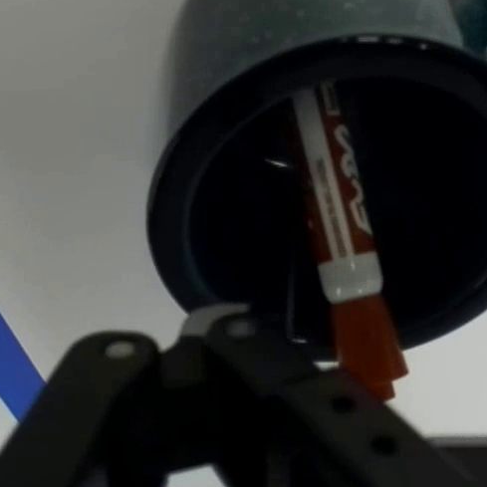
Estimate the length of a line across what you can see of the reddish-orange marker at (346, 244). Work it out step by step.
Physical size ≈ 1.6 cm
Opposite edges: (314, 252), (372, 238)
Size in the image = sqrt((372 - 314)^2 + (252 - 238)^2) = 60 px
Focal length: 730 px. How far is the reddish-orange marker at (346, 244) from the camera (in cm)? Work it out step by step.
Distance = focal length * physical size / size in the image = 730 * 1.6 / 60 = 19.5 cm
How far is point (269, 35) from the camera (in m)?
0.16
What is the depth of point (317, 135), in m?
0.20
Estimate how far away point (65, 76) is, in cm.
24.3
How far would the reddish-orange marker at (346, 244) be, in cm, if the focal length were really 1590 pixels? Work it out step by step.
Distance = focal length * physical size / size in the image = 1590 * 1.6 / 60 = 42.4 cm
